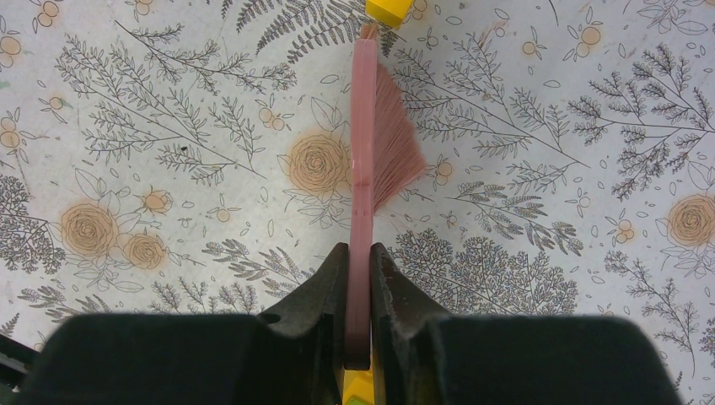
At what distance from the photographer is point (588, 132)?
0.832 ft

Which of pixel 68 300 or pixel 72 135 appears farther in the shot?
pixel 68 300

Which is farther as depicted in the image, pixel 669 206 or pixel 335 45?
pixel 669 206

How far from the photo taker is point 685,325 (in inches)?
11.11

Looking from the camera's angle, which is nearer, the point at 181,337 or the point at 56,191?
the point at 181,337

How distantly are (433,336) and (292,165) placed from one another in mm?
227

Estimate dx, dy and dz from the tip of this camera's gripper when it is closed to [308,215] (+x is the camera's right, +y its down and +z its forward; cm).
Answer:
(-3.7, -1.2, 11.1)

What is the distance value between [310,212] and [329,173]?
0.03m

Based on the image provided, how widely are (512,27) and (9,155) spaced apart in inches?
13.85

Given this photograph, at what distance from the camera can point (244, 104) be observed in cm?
24.5

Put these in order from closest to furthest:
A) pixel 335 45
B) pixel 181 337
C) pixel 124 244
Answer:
pixel 181 337 < pixel 335 45 < pixel 124 244

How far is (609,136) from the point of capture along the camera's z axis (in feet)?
0.83

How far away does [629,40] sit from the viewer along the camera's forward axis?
243 millimetres

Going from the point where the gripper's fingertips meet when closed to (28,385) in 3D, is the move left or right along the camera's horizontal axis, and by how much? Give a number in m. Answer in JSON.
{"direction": "left", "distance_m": 0.026}

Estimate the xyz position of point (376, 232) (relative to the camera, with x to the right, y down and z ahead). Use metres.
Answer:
(0.011, 0.018, 0.263)

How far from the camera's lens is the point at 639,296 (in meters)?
0.28

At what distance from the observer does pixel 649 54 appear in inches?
9.64

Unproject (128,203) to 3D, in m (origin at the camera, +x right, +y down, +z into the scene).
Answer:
(-0.164, -0.002, 0.256)

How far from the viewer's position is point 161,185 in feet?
0.83

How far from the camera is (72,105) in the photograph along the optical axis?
0.24m

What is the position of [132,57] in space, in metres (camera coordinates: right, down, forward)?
(-0.151, -0.098, 0.238)

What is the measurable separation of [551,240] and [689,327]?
137mm

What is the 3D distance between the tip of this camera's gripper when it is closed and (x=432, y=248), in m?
0.13

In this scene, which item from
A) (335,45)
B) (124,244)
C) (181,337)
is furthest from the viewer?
(124,244)

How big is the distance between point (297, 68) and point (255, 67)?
0.03 meters

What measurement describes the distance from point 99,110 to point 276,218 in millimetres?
139

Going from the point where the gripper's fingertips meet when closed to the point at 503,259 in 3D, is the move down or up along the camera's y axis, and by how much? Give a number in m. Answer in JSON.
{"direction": "down", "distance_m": 0.021}
